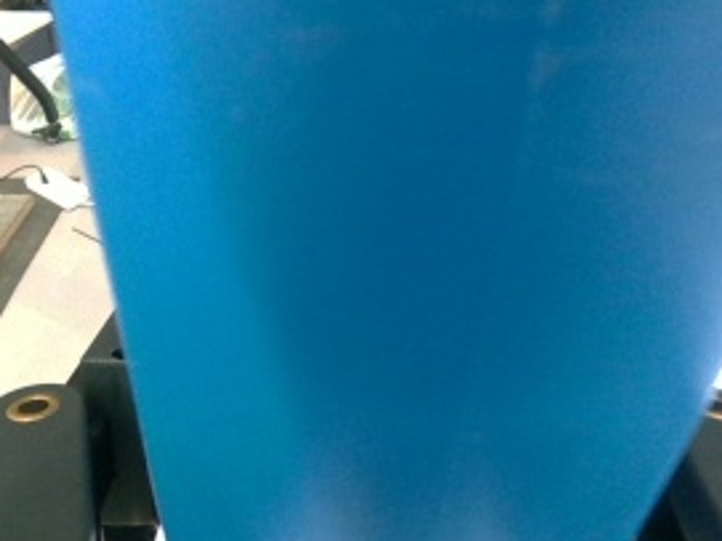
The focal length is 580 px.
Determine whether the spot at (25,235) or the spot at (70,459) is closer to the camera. Of the spot at (25,235) and the spot at (70,459), the camera is closer to the spot at (70,459).
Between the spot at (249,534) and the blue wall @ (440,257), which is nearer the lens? When the blue wall @ (440,257) and the spot at (249,534) are compared by distance to the camera, the closer is the blue wall @ (440,257).
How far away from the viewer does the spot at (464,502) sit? The distance between the lens and the spot at (464,502) is 6.4 cm.
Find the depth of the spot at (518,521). In camera coordinates, the spot at (518,521) has a depth of 6.7 cm.
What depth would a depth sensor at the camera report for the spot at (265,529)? Judging by eye, the spot at (265,529) is 6.5 cm from the camera.
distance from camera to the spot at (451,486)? The camera sees the spot at (451,486) at a depth of 6.2 cm.
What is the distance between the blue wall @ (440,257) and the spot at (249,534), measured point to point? In the real scene, the blue wall @ (440,257) and the spot at (249,534) are separated by 4.2 cm, point to point.
